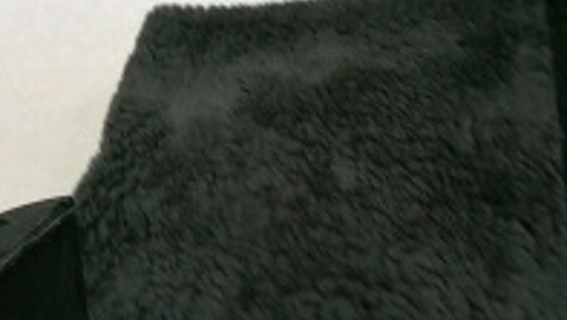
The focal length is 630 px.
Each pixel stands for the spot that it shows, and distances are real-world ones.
The estimated distance from the point at (214, 217) to the point at (487, 70) is 8.7 cm.
The estimated distance from the point at (473, 105) to the point at (50, 217) is 12.0 cm.
The estimated distance from the point at (274, 142) to the point at (102, 110) is 8.4 cm.
Relative to the camera, the point at (214, 217) sits at a depth of 16.8 cm.
The z-distance from the camera to the point at (102, 110) is 23.2 cm.
